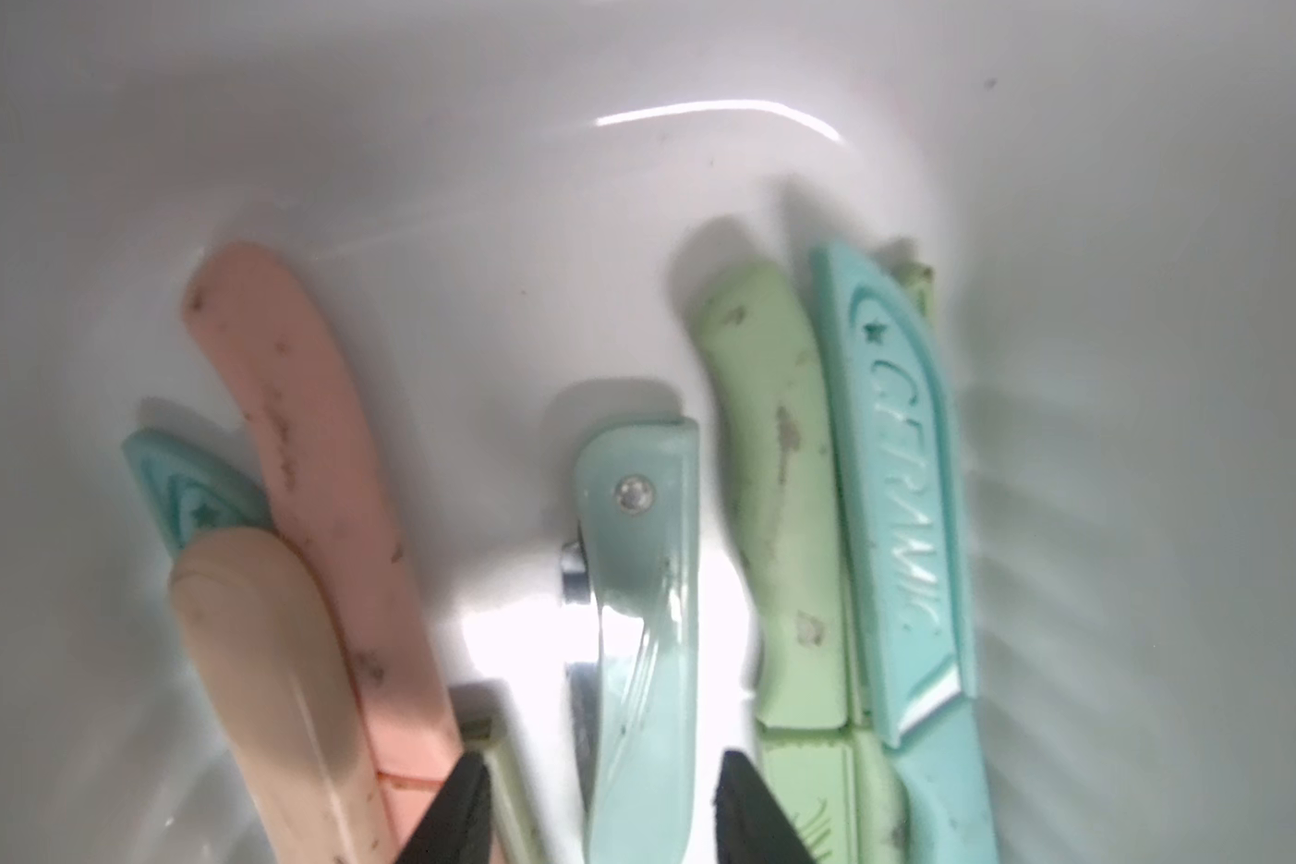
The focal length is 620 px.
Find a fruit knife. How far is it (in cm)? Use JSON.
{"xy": [637, 607], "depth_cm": 11.5}
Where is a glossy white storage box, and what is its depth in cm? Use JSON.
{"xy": [94, 116], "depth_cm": 8.9}
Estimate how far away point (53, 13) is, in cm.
8.5
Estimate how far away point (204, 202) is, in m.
0.093
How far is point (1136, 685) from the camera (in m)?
0.090
